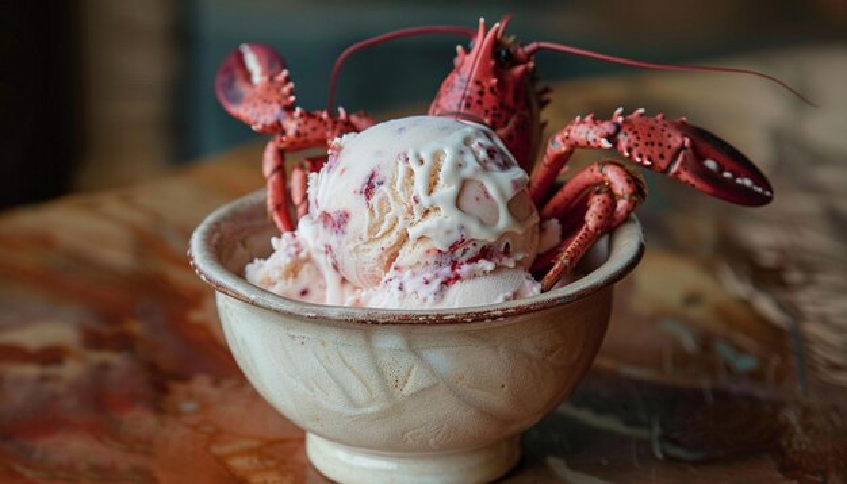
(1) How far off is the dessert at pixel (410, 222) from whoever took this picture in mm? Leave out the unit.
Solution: 493
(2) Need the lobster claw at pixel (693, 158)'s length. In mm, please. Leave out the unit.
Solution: 49
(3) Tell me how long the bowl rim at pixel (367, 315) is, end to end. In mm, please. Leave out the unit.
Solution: 116
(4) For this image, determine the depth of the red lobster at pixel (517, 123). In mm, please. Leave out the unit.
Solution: 552
